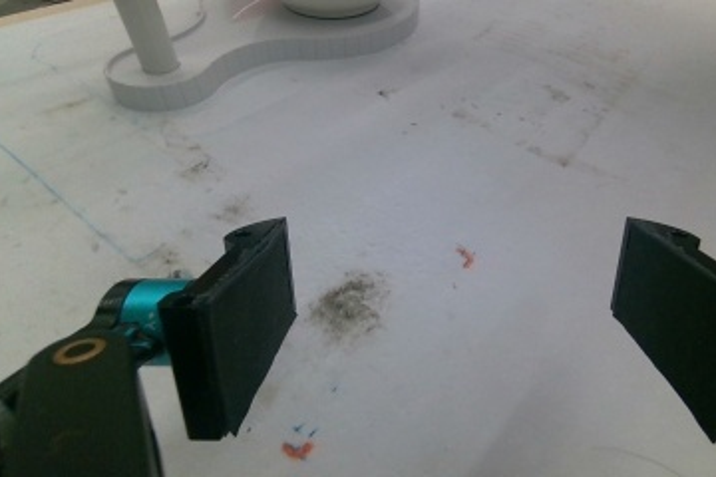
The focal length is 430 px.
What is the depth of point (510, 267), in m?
0.19
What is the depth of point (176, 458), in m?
0.13
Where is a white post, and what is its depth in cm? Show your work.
Pixel: (156, 60)
Endpoints: (132, 40), (165, 26)
Size in the image = sqrt((165 - 132)**2 + (40 - 26)**2) = 36 px
Actual size ~ 1.9 cm
Depth = focal length * actual size / size in the image = 430 * 1.9 / 36 = 22.7 cm
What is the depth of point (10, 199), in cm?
19.1
